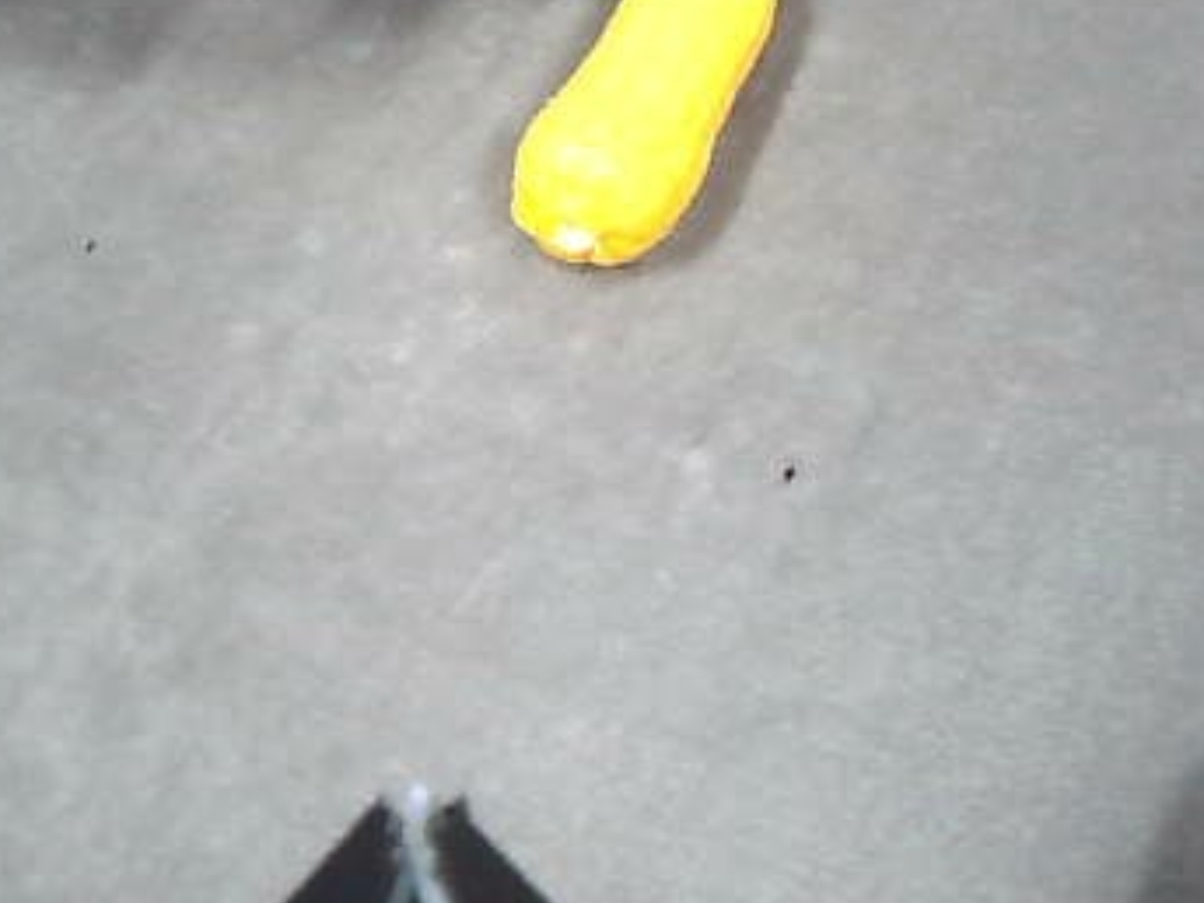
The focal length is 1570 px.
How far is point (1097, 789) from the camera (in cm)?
32.8
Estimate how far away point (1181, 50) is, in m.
0.435
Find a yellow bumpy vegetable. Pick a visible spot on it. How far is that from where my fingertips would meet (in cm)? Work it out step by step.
Where the fingertips would meet: pixel (425, 838), depth: about 13.4 cm
Yellow bumpy vegetable: pixel (614, 162), depth: about 39.3 cm
Ahead = object depth - fingertip depth = 39.3 - 13.4 = 25.9 cm
Right of the fingertips: about 4.7 cm
Down from the fingertips: about -11.9 cm
Distance = sqrt(ahead^2 + right^2 + down^2) = sqrt(25.9^2 + 4.7^2 + (-11.9)^2) = 28.9 cm
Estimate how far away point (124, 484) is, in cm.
40.8
